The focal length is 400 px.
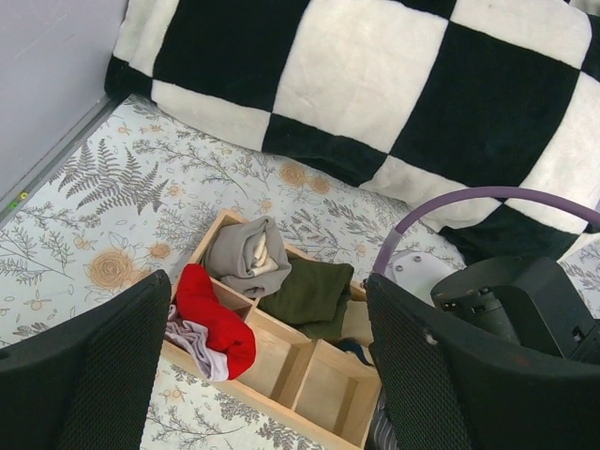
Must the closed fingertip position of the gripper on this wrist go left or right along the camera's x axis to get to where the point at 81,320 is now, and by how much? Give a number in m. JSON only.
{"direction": "left", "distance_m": 0.042}

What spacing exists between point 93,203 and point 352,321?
0.316 meters

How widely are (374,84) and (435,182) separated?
0.138 meters

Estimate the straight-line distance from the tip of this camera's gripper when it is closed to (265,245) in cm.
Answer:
26.5

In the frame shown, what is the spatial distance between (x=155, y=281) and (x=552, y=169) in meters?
0.475

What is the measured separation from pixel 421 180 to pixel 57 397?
469 mm

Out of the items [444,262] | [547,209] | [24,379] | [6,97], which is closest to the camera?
[24,379]

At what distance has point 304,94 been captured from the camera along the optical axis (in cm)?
45.5

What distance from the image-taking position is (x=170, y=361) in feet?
1.289

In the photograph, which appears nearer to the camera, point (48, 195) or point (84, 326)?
point (84, 326)

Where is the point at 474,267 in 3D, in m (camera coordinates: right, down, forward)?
(0.104, 0.026, 0.247)

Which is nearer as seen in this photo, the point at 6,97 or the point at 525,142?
the point at 6,97

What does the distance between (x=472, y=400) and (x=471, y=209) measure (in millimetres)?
467

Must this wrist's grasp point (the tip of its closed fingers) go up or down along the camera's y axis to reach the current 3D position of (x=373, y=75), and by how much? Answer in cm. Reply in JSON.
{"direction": "up", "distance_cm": 18.0}

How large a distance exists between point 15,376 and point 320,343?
0.366m

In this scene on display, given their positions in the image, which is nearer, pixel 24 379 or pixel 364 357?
pixel 24 379

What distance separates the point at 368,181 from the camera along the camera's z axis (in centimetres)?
53.4

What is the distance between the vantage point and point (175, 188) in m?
0.488

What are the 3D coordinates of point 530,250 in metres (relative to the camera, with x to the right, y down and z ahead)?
(0.289, 0.033, 0.523)

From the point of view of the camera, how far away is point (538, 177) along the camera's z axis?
466 mm

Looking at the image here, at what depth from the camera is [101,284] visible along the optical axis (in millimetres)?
409

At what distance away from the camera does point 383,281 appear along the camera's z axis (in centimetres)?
13.5

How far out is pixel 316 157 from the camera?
51.9 centimetres

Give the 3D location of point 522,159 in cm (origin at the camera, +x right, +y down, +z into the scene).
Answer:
(24.6, -7.2, 45.9)

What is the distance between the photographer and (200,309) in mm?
358

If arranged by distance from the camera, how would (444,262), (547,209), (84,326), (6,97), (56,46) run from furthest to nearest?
(444,262) > (547,209) > (56,46) > (6,97) > (84,326)

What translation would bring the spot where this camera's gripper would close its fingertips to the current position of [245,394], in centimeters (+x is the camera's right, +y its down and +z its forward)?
(-3.9, 13.4, 21.4)
